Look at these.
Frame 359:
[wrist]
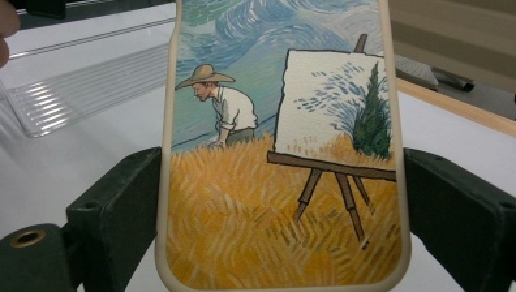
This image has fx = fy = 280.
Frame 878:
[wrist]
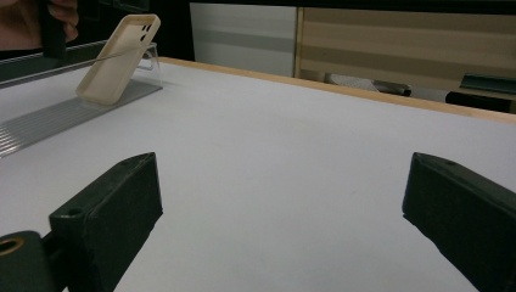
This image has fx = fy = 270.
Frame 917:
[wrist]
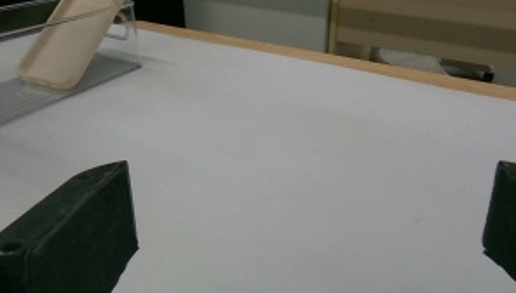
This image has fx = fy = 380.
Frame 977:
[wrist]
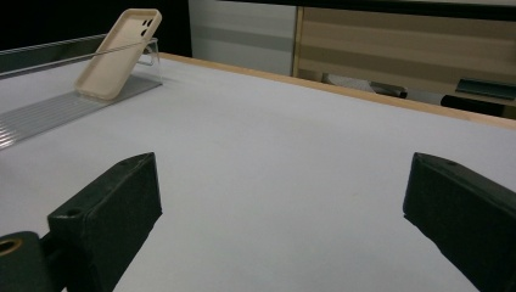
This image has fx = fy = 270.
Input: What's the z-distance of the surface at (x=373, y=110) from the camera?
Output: approx. 378 mm
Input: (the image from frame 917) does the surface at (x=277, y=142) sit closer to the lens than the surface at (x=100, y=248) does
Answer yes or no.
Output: no
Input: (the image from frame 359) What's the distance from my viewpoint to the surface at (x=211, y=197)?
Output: approx. 82 mm
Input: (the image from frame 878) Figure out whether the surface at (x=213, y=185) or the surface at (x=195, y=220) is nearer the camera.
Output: the surface at (x=195, y=220)
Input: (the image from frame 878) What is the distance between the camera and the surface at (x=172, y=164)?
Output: approx. 271 mm
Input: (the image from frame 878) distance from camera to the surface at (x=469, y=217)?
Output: approx. 68 mm
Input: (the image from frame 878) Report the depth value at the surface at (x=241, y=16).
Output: approx. 1544 mm
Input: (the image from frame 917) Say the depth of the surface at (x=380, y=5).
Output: approx. 1390 mm
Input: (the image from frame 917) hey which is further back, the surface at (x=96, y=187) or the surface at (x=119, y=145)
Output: the surface at (x=119, y=145)
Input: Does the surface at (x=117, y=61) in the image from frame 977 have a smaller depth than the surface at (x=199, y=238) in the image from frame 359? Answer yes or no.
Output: no
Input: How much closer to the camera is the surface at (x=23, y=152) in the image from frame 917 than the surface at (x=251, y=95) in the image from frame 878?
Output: 120 mm
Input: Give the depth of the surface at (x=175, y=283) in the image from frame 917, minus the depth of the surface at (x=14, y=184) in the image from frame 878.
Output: -52 mm
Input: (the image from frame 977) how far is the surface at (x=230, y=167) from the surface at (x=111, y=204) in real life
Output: approx. 197 mm
